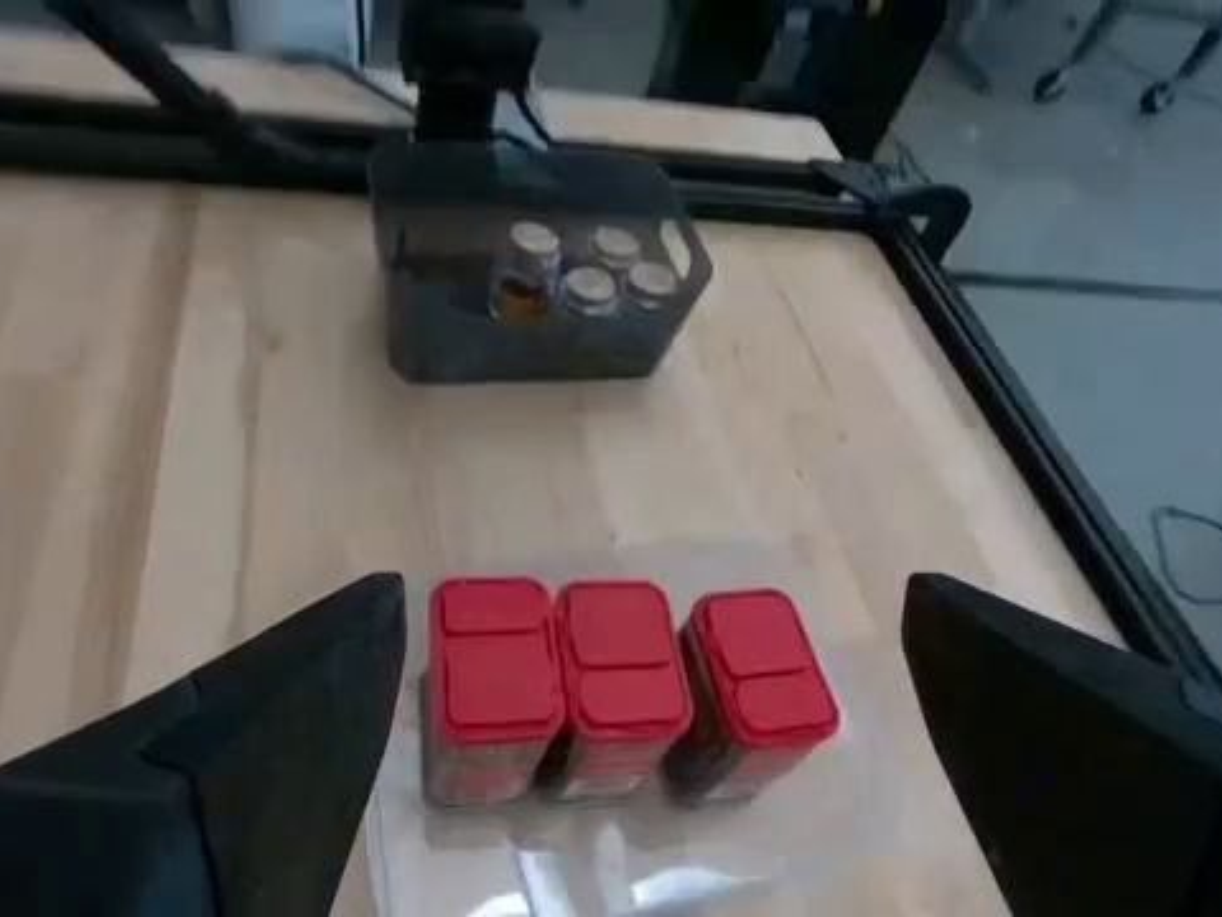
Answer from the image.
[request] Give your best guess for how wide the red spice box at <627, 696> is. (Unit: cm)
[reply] about 4.7 cm
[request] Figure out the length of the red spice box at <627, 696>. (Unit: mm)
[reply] about 90 mm
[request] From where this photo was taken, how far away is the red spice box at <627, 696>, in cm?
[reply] about 30.5 cm
